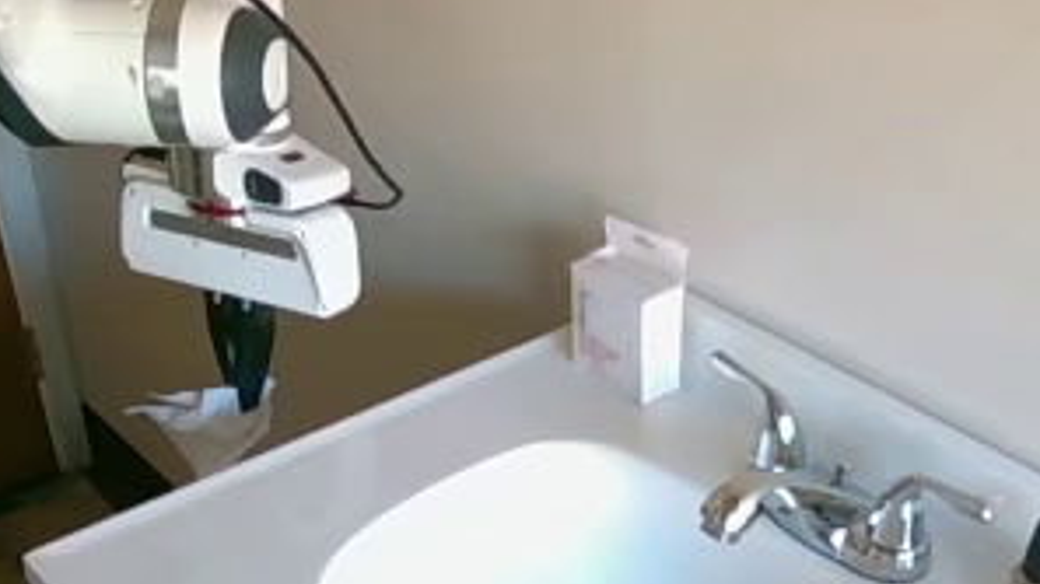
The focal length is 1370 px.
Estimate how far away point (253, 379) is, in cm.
105.1
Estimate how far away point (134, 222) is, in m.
1.028
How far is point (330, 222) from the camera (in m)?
0.966
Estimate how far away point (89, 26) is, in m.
0.828
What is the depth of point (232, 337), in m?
1.037
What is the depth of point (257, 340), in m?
1.035
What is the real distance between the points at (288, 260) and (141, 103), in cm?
16.7
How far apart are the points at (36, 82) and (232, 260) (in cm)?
20.4
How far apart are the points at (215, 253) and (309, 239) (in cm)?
9.8
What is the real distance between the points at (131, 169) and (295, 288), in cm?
17.4
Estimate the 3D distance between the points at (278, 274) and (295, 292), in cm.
1.8
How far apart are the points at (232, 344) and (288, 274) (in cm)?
9.6
